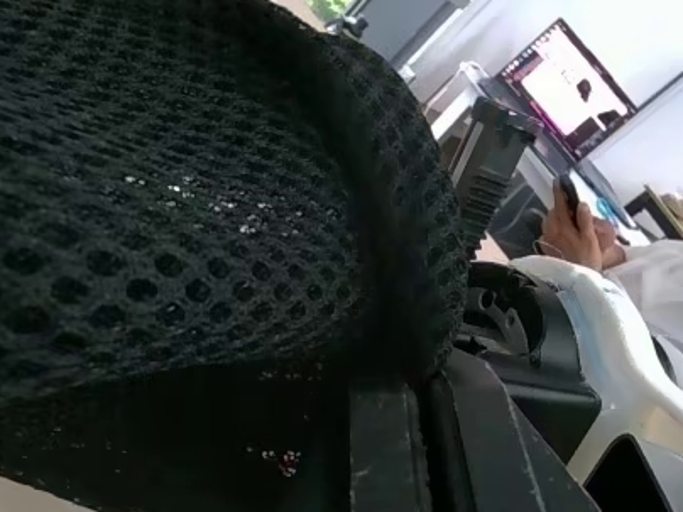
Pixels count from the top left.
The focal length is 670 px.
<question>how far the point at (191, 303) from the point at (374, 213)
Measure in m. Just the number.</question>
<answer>0.026</answer>
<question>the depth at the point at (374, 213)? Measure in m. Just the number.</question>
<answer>0.082</answer>
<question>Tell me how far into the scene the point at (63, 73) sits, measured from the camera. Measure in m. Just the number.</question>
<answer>0.080</answer>
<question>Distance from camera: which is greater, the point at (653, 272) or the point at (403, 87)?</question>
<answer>point at (653, 272)</answer>
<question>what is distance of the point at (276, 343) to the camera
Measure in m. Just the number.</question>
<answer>0.076</answer>
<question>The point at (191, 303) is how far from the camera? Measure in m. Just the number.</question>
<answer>0.066</answer>
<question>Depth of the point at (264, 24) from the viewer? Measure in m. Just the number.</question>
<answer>0.085</answer>
